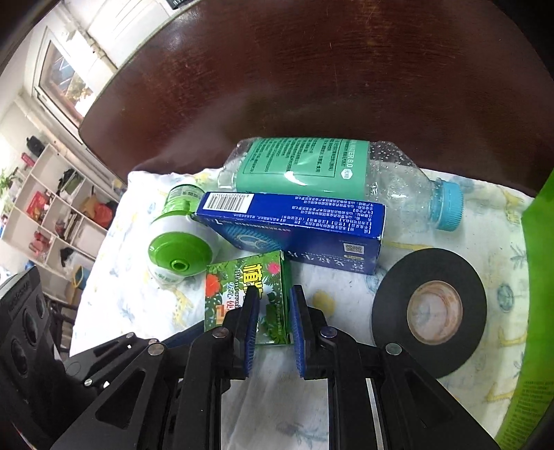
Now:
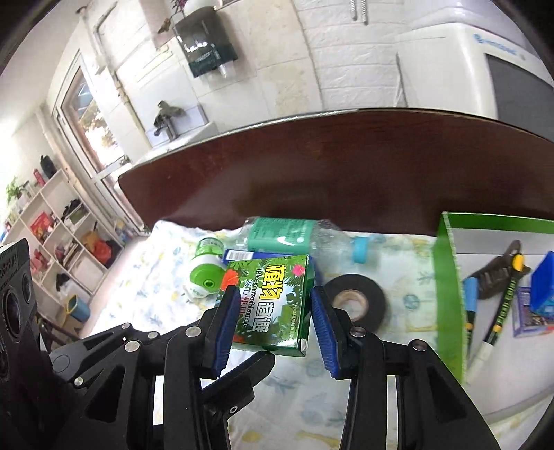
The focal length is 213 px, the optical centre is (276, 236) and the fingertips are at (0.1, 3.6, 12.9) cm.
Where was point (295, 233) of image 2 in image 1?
[334, 160]
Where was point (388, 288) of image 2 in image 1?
[479, 272]
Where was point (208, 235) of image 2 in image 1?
[184, 181]
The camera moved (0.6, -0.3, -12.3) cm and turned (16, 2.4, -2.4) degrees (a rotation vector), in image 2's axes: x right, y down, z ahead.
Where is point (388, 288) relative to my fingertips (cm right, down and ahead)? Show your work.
In image 1: (479, 272)
Lens distortion: too large to triangulate
Depth by eye ≈ 20.9 cm
Right of the camera ≈ 12.5 cm
Down from the camera ≈ 5.7 cm
Offset = (right, down, depth) - fingertips = (12.5, 5.7, 20.9) - (0.1, 3.6, 12.9) = (12.4, 2.1, 8.0) cm
Would the fingertips close on that exact spot? no
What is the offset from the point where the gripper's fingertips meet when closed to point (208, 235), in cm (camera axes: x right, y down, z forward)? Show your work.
In image 1: (184, 181)
Lens distortion: too large to triangulate
Depth by eye ≈ 33.4 cm
Right of the camera ≈ -10.9 cm
Down from the camera ≈ -0.1 cm
Offset = (right, down, depth) - fingertips = (-10.9, -0.1, 33.4) - (0.1, 3.6, 12.9) = (-11.0, -3.7, 20.5) cm
Would the fingertips close on that exact spot? no
